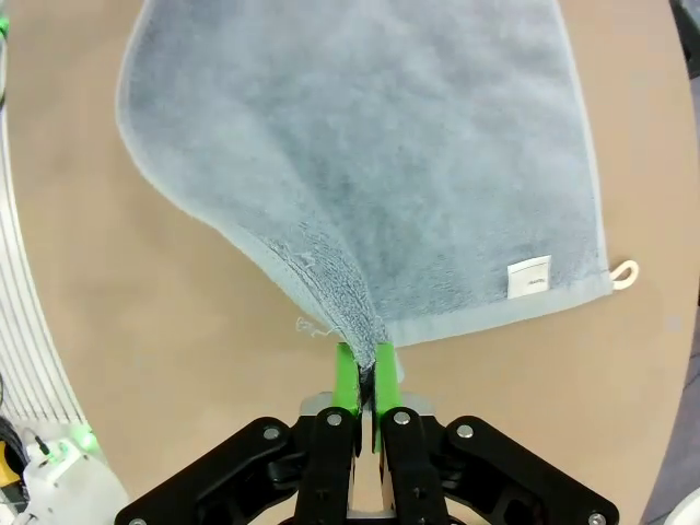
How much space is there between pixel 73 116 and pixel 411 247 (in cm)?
28.3

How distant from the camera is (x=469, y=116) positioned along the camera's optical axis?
24.2 cm

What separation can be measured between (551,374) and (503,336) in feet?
0.199

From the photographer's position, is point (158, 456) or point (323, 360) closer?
point (323, 360)

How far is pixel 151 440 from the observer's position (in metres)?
0.312

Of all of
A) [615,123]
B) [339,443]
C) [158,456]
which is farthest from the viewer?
[158,456]

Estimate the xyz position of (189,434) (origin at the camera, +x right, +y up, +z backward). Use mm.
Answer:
(-143, -146, -307)

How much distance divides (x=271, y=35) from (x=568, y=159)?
0.222 m

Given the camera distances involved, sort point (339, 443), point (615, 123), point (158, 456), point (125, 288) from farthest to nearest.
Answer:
point (158, 456), point (125, 288), point (615, 123), point (339, 443)

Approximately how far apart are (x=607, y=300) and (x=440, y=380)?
0.150 meters

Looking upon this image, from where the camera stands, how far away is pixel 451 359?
28.3 cm

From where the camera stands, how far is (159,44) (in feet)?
0.751

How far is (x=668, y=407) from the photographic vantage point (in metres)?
0.298

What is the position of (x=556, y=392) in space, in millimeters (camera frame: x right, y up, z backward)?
(169, -103, -289)

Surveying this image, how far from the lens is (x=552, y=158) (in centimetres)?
24.6

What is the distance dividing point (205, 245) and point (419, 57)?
0.195m

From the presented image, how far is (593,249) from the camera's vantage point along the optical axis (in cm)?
26.1

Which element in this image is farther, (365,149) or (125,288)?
(125,288)

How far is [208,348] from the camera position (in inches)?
11.26

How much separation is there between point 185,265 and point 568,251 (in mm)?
279

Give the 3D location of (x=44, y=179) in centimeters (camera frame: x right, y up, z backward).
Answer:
(-25.9, 7.5, -25.6)

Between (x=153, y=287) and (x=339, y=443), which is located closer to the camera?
(x=339, y=443)

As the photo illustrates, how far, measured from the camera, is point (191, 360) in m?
0.289
